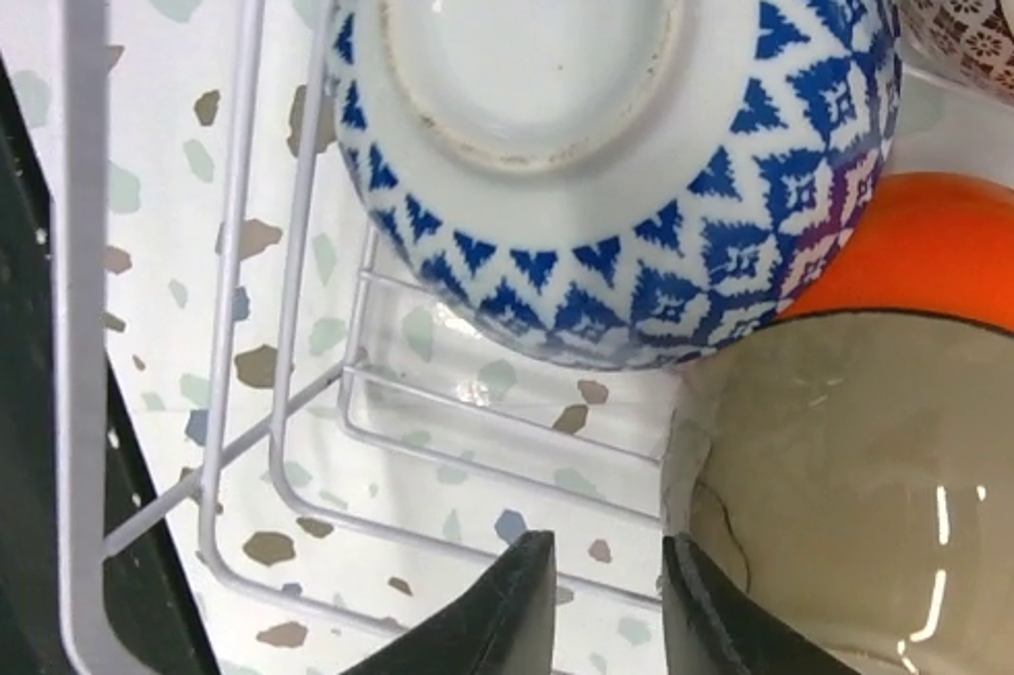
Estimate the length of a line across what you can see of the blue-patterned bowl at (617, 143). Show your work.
Physical size ≈ 10.1 cm
Edges: (344, 153), (884, 153)
Apparent size = 884 − 344 = 540 px
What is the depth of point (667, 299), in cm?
14.5
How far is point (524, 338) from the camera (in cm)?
16.0
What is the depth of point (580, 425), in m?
0.260
